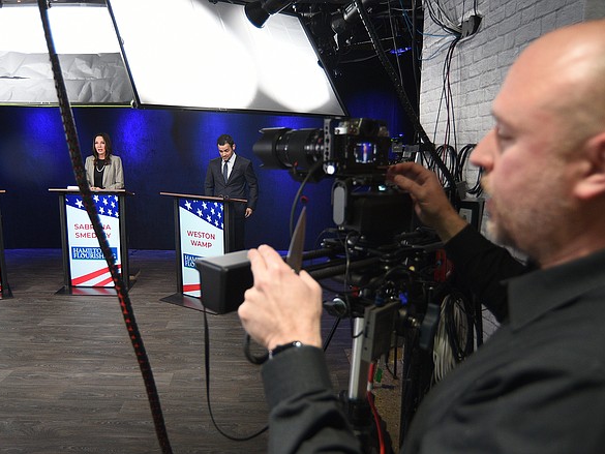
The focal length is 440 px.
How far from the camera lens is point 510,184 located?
0.63 m

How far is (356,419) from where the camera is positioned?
1.07 m

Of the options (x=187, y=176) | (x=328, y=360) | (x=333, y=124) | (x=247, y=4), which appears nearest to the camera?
(x=333, y=124)

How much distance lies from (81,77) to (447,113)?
300 cm

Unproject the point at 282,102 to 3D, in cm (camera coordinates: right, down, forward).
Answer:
(-17, -105, 374)

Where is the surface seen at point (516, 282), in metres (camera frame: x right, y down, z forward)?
(0.30, 0.08, 0.66)

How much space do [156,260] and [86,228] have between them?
1945 millimetres

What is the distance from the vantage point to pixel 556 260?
644 mm

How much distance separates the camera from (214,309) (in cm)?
75

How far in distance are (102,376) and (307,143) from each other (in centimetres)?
226

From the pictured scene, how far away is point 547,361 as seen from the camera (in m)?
0.50

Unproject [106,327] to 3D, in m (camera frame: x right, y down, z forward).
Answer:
(-1.54, 0.79, 3.36)

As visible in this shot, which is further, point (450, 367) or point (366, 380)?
point (450, 367)

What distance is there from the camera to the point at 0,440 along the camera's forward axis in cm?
196

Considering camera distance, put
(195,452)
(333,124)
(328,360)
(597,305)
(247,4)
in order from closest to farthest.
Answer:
(597,305) → (333,124) → (195,452) → (328,360) → (247,4)

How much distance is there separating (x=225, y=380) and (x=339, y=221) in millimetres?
1964

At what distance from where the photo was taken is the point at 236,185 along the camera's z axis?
188 inches

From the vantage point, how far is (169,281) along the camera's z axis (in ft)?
15.7

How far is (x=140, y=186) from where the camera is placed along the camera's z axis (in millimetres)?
6534

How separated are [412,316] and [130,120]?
620 centimetres

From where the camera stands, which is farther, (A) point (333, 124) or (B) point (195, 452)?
(B) point (195, 452)

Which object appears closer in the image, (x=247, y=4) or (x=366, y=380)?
(x=366, y=380)

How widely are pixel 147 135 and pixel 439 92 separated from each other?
15.7ft
